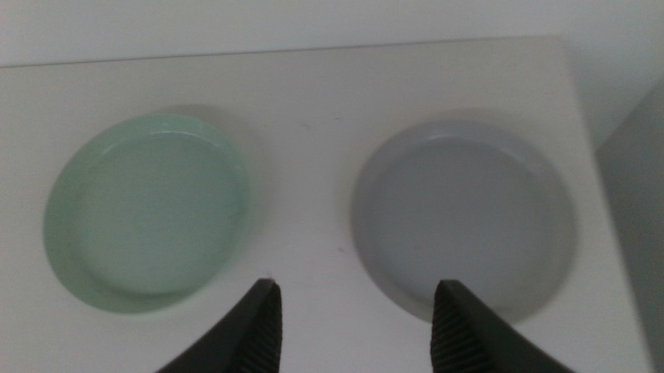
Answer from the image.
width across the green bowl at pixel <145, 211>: 0.191 meters
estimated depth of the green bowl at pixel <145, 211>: 0.433 meters
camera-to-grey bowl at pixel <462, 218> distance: 0.416 meters
